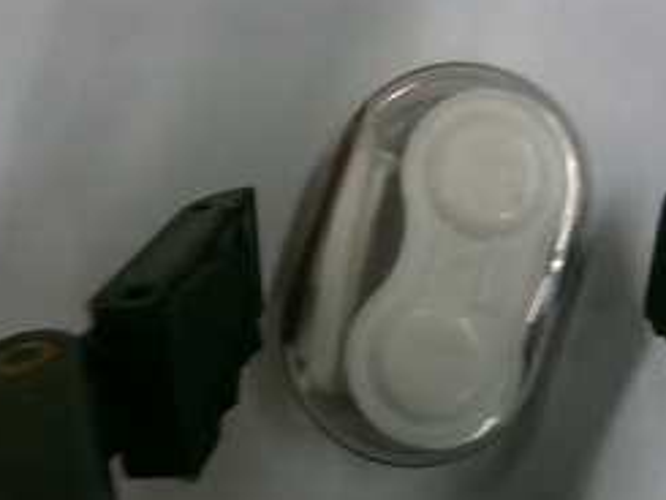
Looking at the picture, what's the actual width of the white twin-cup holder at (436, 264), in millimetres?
Approximately 39 millimetres.
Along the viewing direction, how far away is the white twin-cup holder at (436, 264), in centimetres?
Around 9.0 centimetres.
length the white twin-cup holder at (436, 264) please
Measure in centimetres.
I'd put the white twin-cup holder at (436, 264) at 6.3 centimetres.
